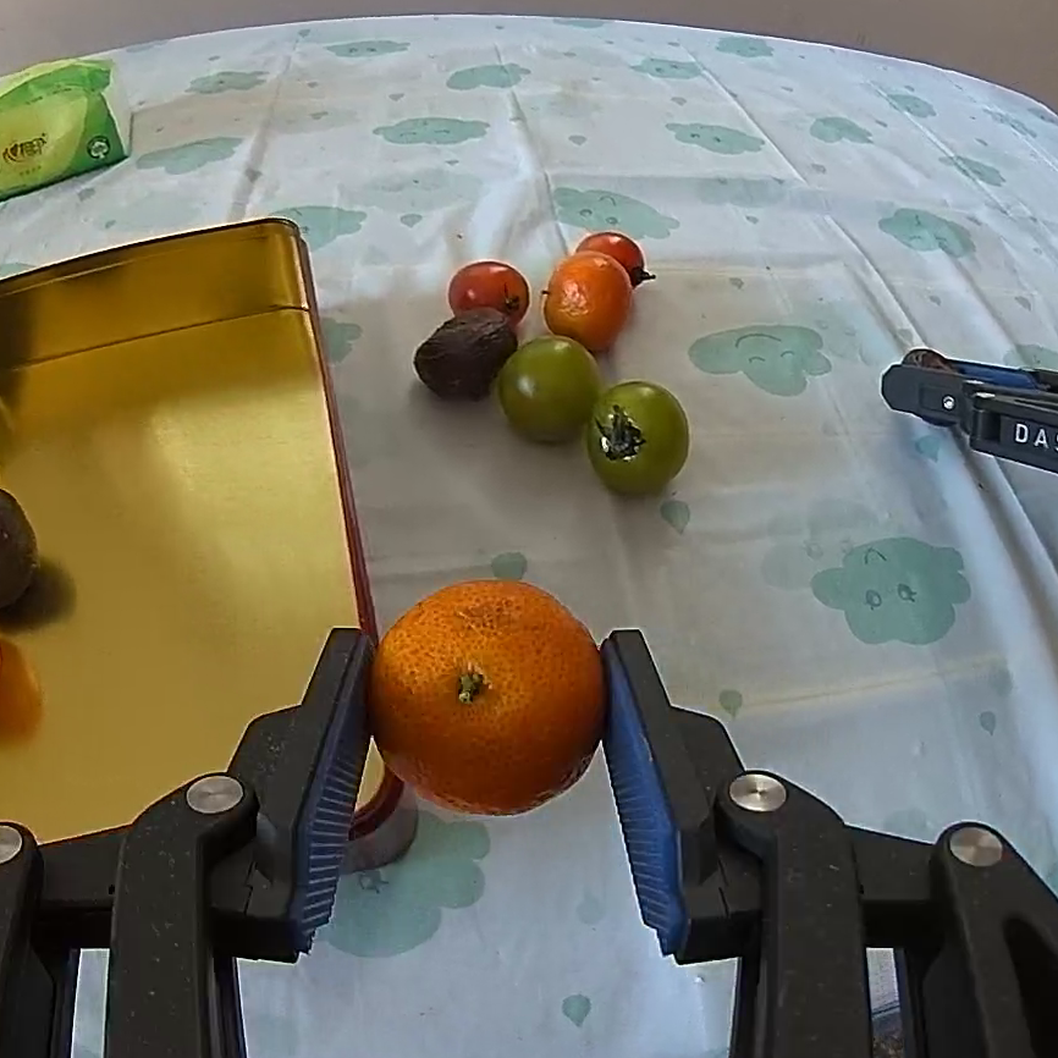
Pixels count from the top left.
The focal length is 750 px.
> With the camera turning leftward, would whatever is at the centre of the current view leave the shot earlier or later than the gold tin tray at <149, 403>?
earlier
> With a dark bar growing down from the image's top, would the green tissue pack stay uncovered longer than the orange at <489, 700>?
no
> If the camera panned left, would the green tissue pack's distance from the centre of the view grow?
no
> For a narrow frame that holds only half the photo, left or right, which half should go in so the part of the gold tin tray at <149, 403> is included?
left
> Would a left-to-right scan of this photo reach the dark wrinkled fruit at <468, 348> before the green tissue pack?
no
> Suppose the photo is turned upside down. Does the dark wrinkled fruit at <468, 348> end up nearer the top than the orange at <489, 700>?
no
